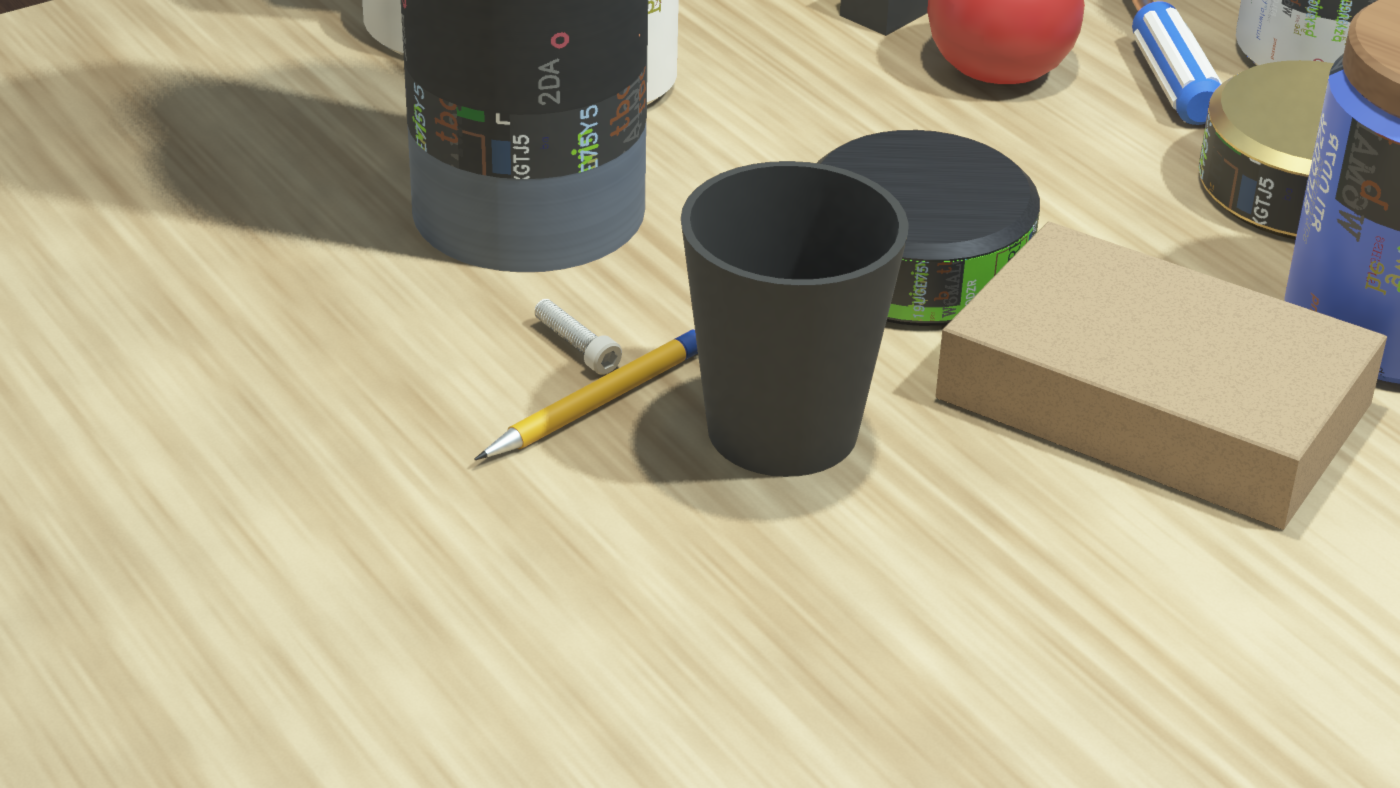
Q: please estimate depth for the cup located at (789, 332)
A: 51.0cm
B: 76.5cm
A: B
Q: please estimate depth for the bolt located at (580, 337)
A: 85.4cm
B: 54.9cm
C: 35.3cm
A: A
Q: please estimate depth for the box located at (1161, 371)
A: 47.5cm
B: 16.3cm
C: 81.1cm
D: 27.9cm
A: C
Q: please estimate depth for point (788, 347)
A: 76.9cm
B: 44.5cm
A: A
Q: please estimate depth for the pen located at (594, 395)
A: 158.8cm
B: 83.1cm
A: B
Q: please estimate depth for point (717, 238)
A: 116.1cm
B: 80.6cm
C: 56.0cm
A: B
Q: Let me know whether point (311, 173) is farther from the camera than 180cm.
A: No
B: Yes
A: A
